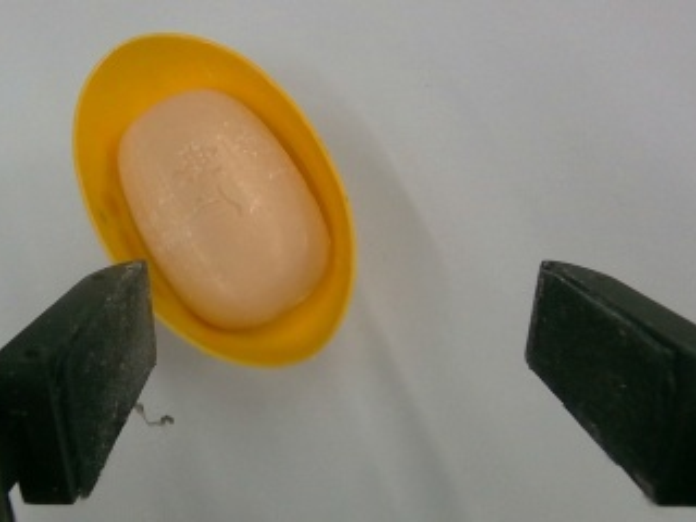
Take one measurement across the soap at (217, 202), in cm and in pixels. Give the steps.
Real span ≈ 8.5 cm
Endpoints: (157, 105), (288, 315)
Apparent span = √((288 - 157)² + (315 - 105)²) = 248 px
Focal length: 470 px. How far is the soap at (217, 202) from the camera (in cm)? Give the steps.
Distance = focal length · real span / apparent span = 470 · 8.5 / 248 = 16.1 cm
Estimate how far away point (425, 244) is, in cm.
19.4
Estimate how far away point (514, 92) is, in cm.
21.3
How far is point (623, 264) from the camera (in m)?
0.185
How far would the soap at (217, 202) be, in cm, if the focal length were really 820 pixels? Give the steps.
Distance = focal length · real span / apparent span = 820 · 8.5 / 248 = 28.1 cm
